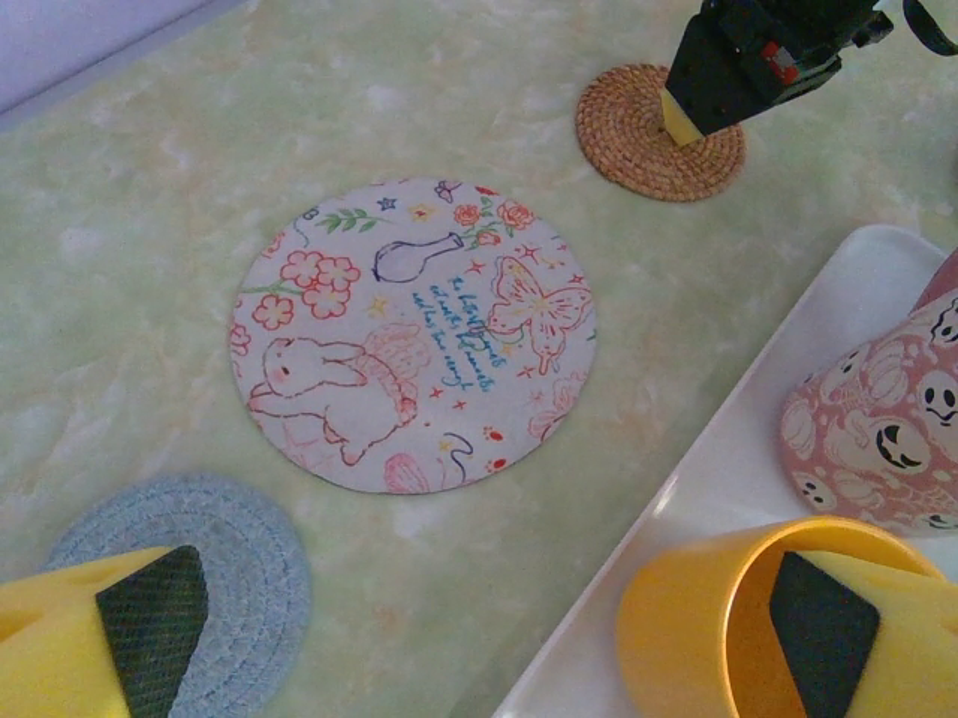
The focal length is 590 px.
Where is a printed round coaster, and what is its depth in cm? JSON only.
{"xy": [412, 329], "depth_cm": 29.4}
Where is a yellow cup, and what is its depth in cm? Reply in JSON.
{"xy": [695, 615], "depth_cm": 17.3}
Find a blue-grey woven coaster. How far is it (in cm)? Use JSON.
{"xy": [226, 554], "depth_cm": 24.3}
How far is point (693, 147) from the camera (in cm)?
35.8
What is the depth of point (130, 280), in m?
0.291
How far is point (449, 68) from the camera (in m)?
0.369
